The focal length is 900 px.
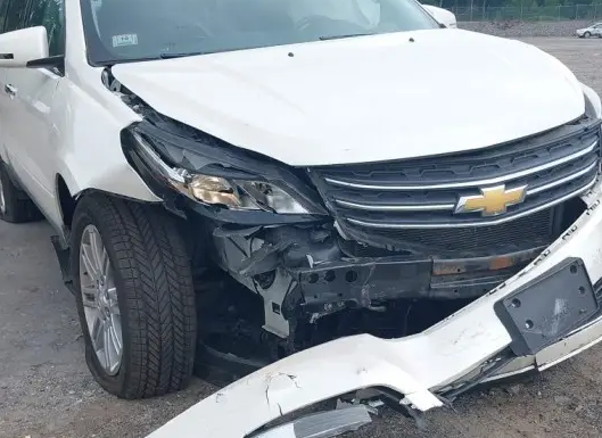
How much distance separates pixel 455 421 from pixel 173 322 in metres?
1.16

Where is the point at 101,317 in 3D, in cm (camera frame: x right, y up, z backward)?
(-84, -42, -379)

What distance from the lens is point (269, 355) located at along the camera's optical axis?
3383 millimetres

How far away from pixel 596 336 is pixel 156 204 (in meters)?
1.72

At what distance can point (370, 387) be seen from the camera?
2.86 meters

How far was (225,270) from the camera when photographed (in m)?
3.26

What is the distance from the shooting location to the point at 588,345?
331 cm

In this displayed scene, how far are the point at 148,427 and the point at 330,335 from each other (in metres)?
0.81

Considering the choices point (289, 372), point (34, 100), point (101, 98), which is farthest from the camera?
point (34, 100)

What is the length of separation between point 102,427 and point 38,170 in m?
1.60

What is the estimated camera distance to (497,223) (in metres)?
3.12

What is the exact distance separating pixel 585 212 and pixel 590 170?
0.19 metres

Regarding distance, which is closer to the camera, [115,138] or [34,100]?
[115,138]

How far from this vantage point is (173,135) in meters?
3.23

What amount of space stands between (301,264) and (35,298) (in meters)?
2.74

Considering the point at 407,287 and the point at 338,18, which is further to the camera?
the point at 338,18

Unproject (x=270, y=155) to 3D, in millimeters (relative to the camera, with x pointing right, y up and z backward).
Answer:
(-103, 214, -3029)

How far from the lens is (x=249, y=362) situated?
3.40m

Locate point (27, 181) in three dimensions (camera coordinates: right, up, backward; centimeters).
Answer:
(-152, 21, -506)

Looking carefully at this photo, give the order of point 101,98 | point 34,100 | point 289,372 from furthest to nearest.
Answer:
point 34,100 > point 101,98 > point 289,372

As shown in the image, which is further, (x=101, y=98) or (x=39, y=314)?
(x=39, y=314)

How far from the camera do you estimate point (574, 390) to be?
3.68 m

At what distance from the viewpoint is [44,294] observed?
17.4 ft
